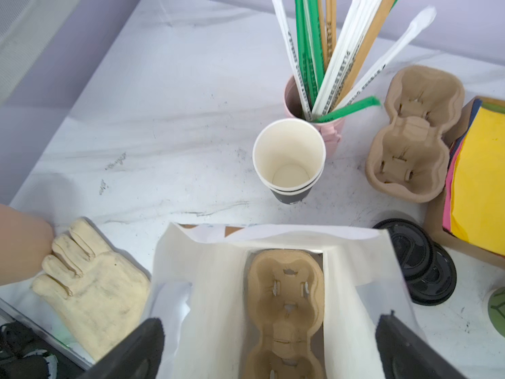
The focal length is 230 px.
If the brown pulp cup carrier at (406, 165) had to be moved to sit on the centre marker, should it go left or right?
left
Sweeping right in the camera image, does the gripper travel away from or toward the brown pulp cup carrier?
toward
